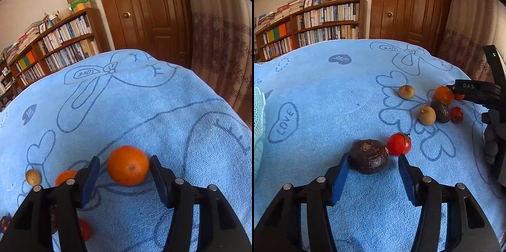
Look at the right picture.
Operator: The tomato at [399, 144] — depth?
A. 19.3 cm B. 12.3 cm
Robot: B
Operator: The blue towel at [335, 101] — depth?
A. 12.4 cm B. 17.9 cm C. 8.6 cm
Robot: B
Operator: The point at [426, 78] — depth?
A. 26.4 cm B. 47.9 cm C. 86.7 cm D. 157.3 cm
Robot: A
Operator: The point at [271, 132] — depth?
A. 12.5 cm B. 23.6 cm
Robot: A
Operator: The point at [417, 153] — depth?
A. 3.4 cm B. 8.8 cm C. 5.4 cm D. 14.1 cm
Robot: D
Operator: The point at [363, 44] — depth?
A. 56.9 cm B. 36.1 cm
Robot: B
